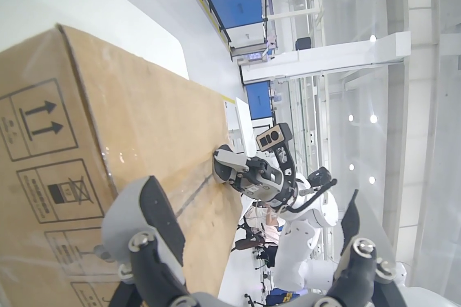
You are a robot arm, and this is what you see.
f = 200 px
### Measure how far the cardboard box seen at column 85, row 118 and the heavy white beam seen at column 344, row 56 are from each other. Tell me briefly.
Approximately 566 centimetres.

### Depth-wise, which is further back, the heavy white beam seen at column 344, row 56 or the cardboard box? Answer in a sentence.
The heavy white beam, it's more distant.

### How long is the heavy white beam seen at column 344, row 56, as best you can tell? Answer in a sentence.
It comes to about 388 centimetres.

### will need to grip the heavy white beam seen at column 344, row 56, how wide is it
Tell me briefly.
About 59 centimetres across.

